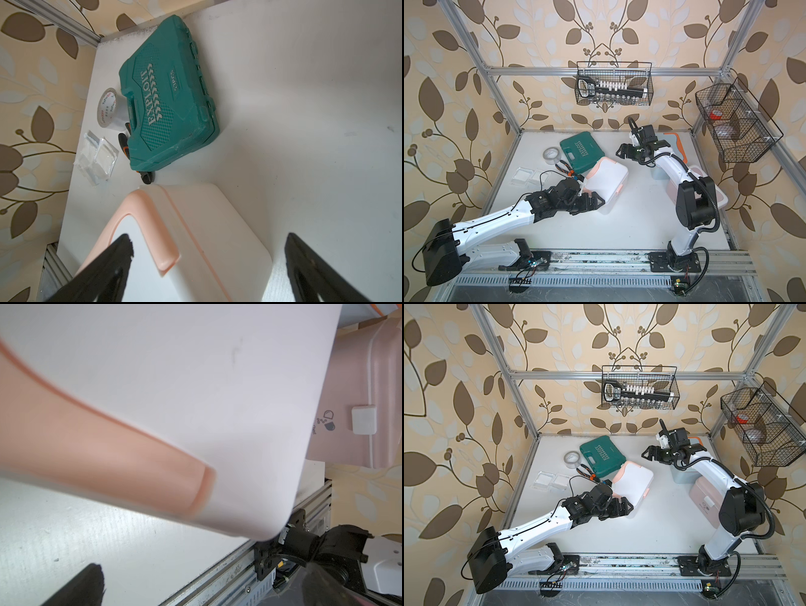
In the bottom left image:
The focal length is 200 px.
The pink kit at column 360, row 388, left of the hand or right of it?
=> Right
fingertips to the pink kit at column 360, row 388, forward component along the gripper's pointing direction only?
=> Around 26.4 cm
